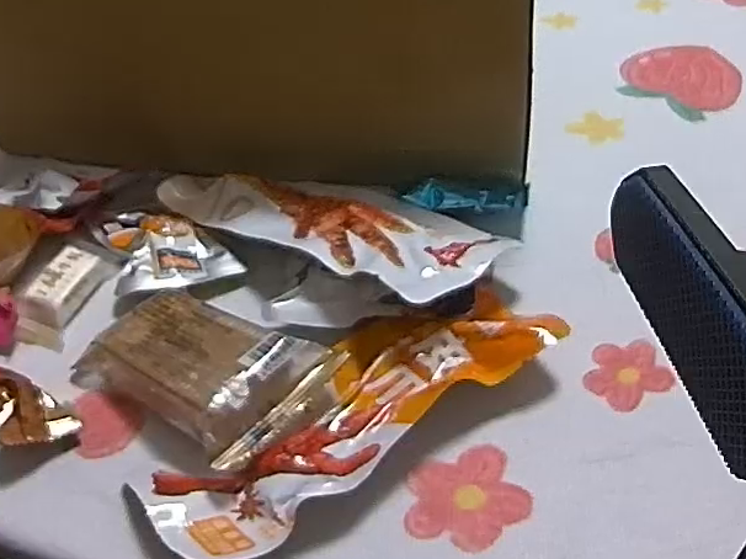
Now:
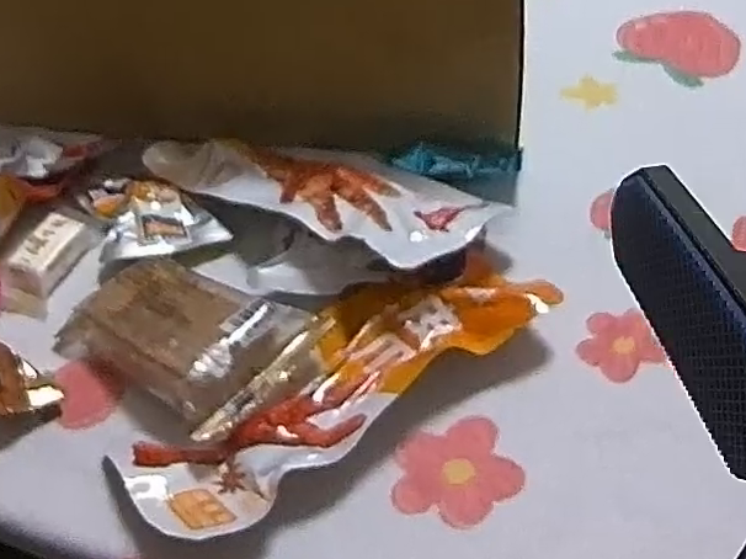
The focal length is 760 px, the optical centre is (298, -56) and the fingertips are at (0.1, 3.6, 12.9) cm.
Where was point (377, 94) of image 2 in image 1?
[387, 131]
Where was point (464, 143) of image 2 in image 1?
[473, 179]
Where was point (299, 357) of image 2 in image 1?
[315, 389]
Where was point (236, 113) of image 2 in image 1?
[247, 148]
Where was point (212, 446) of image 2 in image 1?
[231, 475]
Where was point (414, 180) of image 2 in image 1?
[424, 216]
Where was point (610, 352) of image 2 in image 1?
[615, 382]
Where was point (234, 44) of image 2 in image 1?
[247, 82]
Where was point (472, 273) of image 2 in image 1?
[481, 307]
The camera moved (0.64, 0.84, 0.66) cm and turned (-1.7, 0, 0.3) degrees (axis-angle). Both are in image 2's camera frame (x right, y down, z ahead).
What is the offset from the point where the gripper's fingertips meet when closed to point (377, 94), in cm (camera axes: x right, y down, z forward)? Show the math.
Match in image 1: (387, 131)
Lens distortion: too large to triangulate
Depth ≈ 34.3 cm
Right of the camera = (x - centre x) × depth / focal length = (377 - 298) × 34.3 / 760 = 3.6 cm
Down from the camera = (y - centre y) × depth / focal length = (94 - (-56)) × 34.3 / 760 = 6.8 cm
Offset = (right, down, depth) - fingertips = (3.6, 6.8, 34.3) - (0.1, 3.6, 12.9) = (3.5, 3.2, 21.4) cm
Between the fingers? no
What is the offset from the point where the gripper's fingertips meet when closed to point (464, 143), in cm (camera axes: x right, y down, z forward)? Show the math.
Match in image 1: (473, 179)
Lens distortion: too large to triangulate
Depth ≈ 34.4 cm
Right of the camera ≈ 7.8 cm
Down from the camera ≈ 9.4 cm
Offset = (right, down, depth) - fingertips = (7.8, 9.4, 34.4) - (0.1, 3.6, 12.9) = (7.7, 5.8, 21.5) cm
Between the fingers? no
